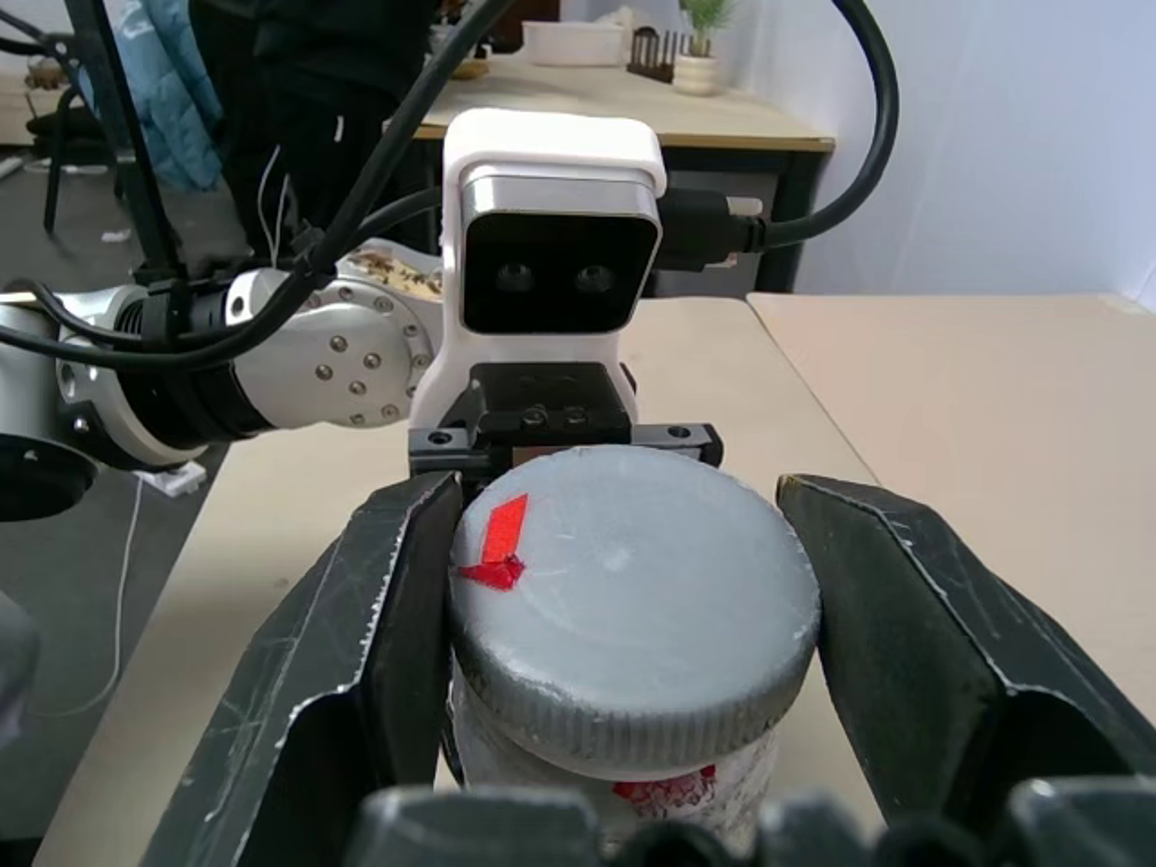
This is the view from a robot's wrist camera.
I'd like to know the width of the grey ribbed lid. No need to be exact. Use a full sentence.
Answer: The real-world width of the grey ribbed lid is close to 4 cm.
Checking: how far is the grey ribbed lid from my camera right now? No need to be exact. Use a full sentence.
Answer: From where the picture was taken, the grey ribbed lid is about 8 cm away.
